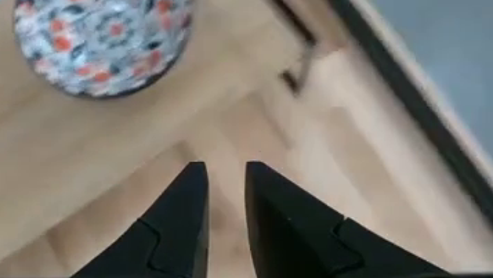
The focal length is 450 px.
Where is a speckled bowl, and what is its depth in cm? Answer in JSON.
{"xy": [104, 8], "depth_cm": 34.3}
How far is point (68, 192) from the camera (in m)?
0.344
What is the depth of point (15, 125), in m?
0.360
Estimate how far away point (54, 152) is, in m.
0.353
